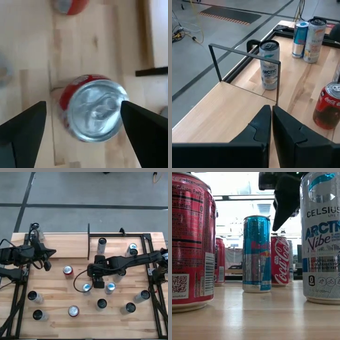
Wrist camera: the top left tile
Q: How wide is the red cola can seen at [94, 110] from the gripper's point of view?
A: About 0.061 m, judging by the image.
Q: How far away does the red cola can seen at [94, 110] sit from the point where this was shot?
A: The depth is 0.127 m.
